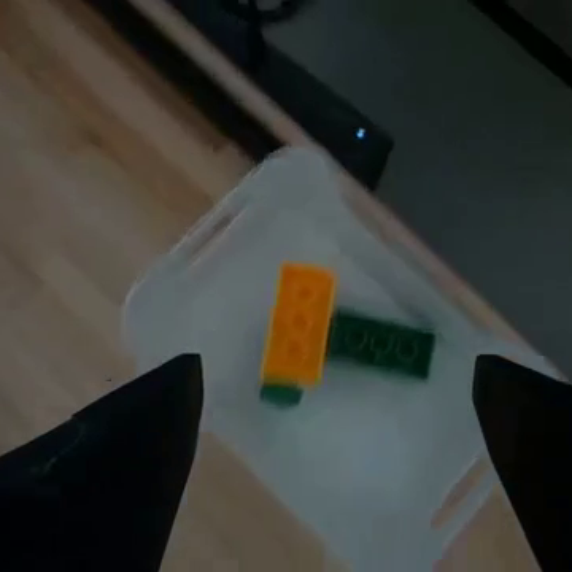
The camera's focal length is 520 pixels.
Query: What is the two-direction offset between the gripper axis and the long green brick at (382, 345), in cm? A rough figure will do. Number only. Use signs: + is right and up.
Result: [4, -9]
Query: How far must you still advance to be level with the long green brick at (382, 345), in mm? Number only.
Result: 187
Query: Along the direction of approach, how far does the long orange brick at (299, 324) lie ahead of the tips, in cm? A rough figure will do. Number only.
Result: 16
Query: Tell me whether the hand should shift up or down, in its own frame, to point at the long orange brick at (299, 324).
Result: down
